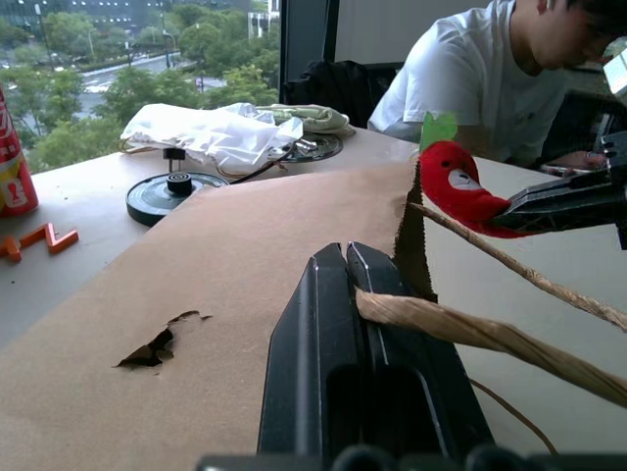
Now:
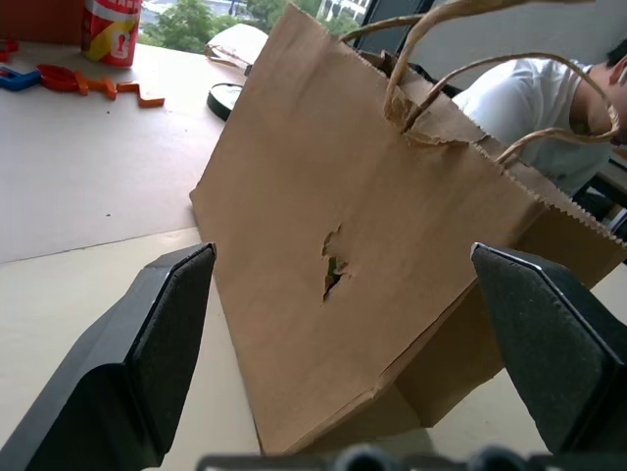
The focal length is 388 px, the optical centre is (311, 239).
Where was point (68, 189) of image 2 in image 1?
out of view
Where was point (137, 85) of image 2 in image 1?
[44, 229]
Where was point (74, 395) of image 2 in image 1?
on the gripper
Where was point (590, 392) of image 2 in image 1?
on the gripper
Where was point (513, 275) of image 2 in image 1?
on the gripper
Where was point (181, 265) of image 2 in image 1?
on the gripper
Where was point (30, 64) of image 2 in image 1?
out of view
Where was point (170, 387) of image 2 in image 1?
on the gripper
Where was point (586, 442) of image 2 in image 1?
on the gripper
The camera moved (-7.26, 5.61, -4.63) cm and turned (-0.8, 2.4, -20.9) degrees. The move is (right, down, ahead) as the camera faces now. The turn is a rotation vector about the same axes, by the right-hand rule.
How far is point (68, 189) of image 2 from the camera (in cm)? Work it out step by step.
Match in image 1: out of view, so can't triangulate
Depth ≈ 26.0 cm
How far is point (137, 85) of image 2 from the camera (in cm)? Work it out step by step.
Match in image 1: (44, 229)
Lens distortion: small
Corrected for the turn = (44, 229) rotated by (0.8, -2.4, 20.9) degrees = (42, 123)
Parallax in x = 42 - 137 = -95 px
Pixels from centre = 42 - 311 = -269 px
Depth = (focal length · move right - pixels from centre · move ahead) / parallax = (388 · (-7.26) - (-269) · (-4.63)) / (-95) = (-2816.88 - 1245.47) / (-95) = -4062.35 / (-95) = 42.8 cm
